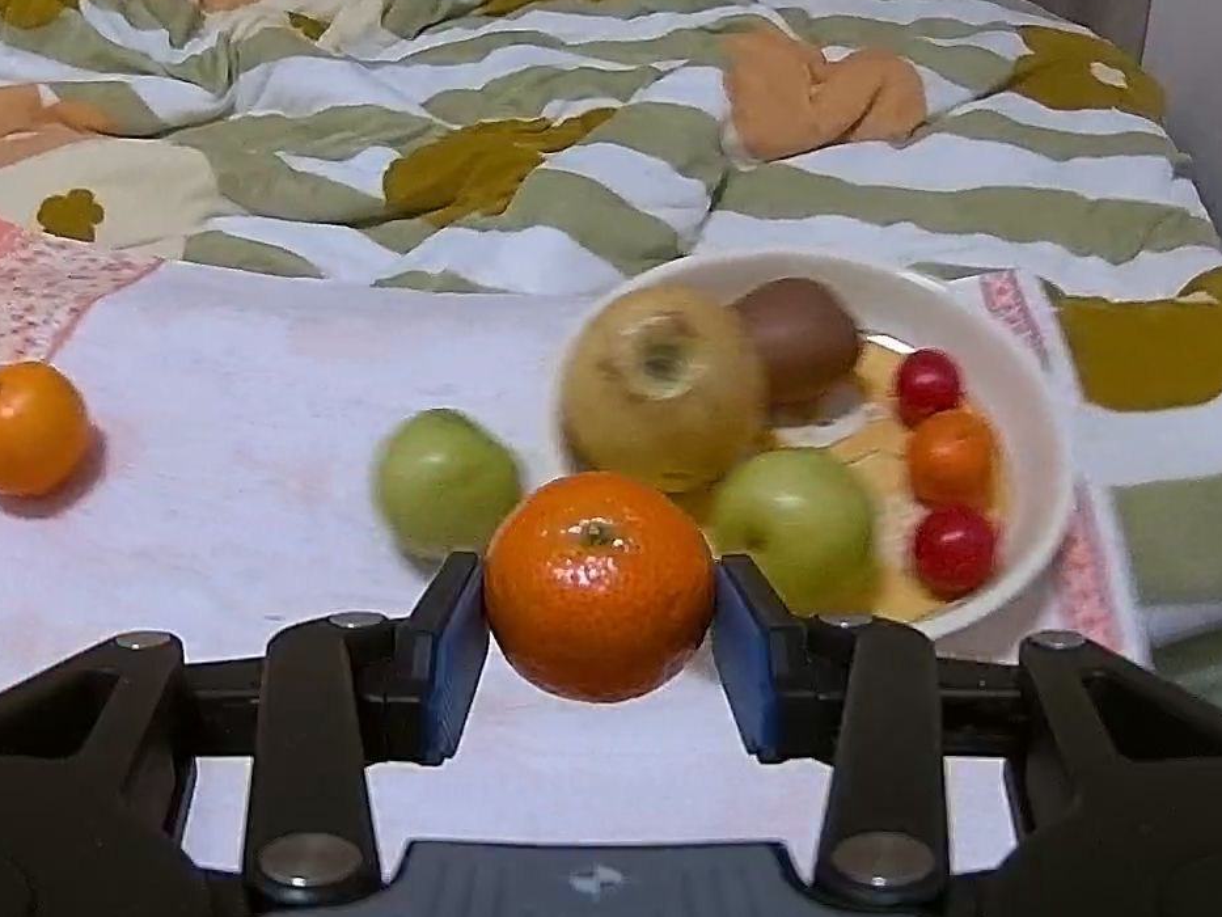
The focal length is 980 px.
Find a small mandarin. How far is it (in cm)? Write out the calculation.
Pixel: (596, 590)
Endpoints: (485, 587), (714, 587)
Apparent size = 714 - 485 = 229 px
True size ≈ 3.2 cm
Distance from the camera = focal length * true size / apparent size = 980 * 3.2 / 229 = 13.7 cm
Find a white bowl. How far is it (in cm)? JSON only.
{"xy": [1035, 508], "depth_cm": 32.8}
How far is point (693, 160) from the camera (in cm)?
84.0
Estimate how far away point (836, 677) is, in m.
0.10
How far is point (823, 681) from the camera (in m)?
0.10
